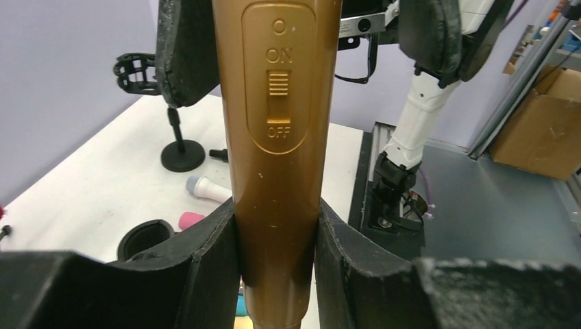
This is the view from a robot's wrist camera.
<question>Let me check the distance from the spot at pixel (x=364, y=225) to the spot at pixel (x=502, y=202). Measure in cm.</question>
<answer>about 39.5cm</answer>
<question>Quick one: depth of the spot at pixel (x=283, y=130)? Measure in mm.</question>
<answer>about 81mm</answer>
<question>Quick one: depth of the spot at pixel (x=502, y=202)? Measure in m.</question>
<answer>about 0.754m</answer>
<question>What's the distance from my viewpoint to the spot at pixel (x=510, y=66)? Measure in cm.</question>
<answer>about 73.2cm</answer>
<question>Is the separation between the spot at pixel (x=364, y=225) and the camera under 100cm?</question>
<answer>yes</answer>
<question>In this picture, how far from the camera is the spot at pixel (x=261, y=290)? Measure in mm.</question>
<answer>about 124mm</answer>
